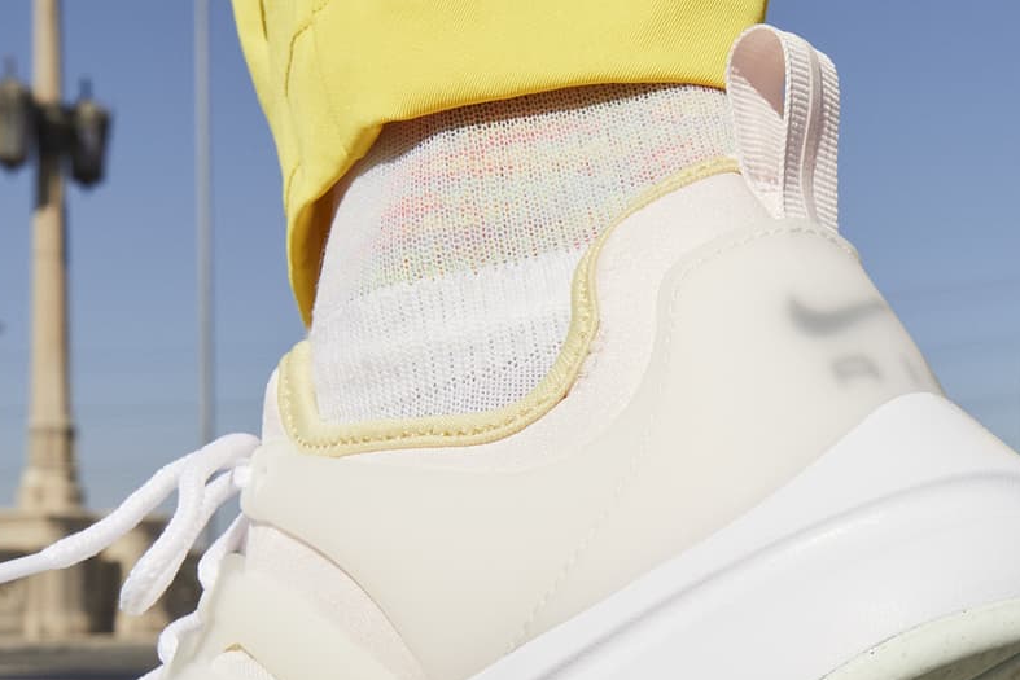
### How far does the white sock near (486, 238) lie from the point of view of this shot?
In camera coordinates, the white sock near (486, 238) has a depth of 50.1cm.

